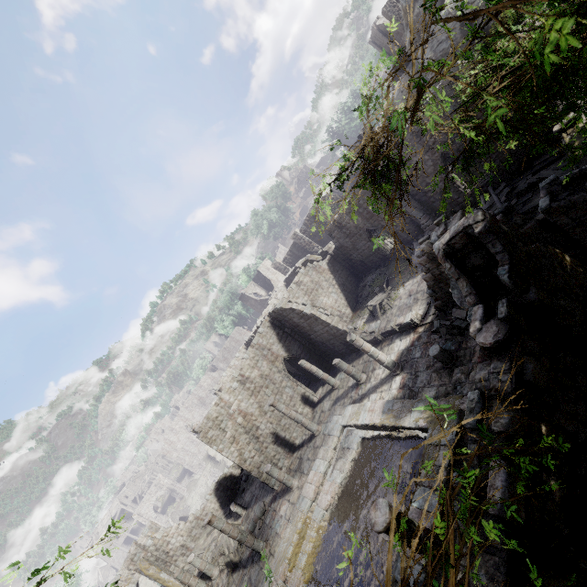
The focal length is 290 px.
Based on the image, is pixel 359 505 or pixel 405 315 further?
pixel 405 315

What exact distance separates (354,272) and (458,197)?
39.4 feet

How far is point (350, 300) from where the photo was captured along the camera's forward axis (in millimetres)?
28781

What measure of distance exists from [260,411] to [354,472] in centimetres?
915

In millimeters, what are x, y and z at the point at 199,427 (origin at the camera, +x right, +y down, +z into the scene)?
(-6381, 9120, 19922)

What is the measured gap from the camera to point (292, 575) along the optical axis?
546 inches

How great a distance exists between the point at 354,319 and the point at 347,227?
833cm

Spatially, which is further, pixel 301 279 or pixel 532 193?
pixel 301 279

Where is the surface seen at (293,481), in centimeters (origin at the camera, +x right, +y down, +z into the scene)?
(-3, 1166, 1816)

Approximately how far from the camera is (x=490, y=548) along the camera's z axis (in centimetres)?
354

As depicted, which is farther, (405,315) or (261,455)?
(261,455)

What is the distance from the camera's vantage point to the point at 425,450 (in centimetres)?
1069

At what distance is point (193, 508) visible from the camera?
5000 centimetres

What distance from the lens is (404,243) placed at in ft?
81.1

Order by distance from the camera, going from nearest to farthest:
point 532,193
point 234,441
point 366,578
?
1. point 366,578
2. point 532,193
3. point 234,441

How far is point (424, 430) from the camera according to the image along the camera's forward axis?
11.9 meters

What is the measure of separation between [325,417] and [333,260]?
15.3 metres

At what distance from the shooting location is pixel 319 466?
16.5 m

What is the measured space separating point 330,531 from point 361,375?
8117 mm

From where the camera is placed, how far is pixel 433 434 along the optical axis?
426 inches

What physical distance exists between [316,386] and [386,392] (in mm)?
10591

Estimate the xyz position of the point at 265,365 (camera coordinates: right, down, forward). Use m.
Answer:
(-2.22, 5.72, 23.31)

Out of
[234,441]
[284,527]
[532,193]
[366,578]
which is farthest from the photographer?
[234,441]
